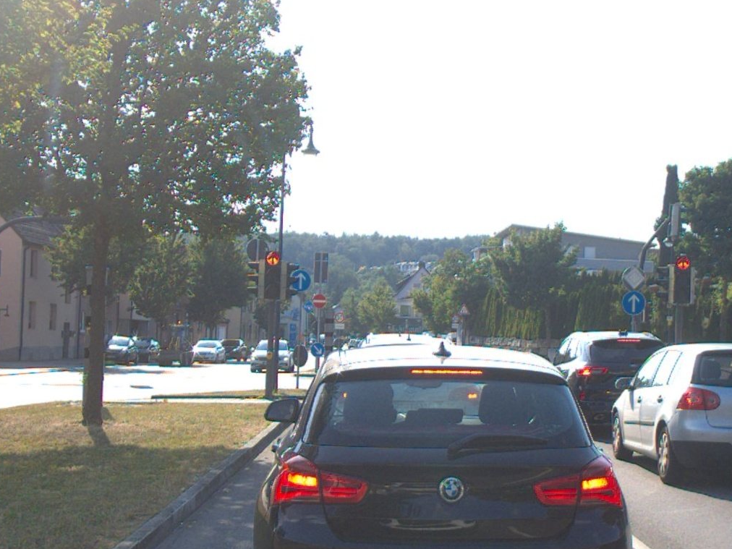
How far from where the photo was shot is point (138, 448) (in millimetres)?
14283

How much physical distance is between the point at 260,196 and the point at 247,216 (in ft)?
2.58

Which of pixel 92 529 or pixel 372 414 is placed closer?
pixel 372 414

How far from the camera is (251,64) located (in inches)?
725

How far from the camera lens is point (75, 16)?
8038 millimetres

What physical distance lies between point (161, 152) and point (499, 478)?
10832mm

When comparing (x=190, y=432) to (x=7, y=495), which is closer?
(x=7, y=495)

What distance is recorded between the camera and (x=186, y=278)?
77480 mm

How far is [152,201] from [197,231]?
1182 millimetres

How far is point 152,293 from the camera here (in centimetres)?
7658

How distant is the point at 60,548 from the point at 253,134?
34.0ft

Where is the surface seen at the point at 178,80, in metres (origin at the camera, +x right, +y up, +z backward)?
(-2.45, 2.40, -15.41)

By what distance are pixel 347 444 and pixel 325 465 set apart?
23 centimetres

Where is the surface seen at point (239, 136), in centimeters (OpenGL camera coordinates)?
(-183, 190, -1709)

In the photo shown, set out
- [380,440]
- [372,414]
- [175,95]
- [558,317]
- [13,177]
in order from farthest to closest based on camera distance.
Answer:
1. [558,317]
2. [175,95]
3. [13,177]
4. [372,414]
5. [380,440]

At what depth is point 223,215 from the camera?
1725 centimetres

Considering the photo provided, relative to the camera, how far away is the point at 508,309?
7369 cm

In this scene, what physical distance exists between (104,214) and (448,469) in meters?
11.8

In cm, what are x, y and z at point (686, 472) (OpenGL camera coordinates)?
(341, -201, -1224)

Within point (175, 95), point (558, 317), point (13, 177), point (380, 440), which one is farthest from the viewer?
point (558, 317)

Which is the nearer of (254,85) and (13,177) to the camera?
(13,177)

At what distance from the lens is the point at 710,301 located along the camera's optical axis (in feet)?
205

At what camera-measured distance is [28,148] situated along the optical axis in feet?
51.3
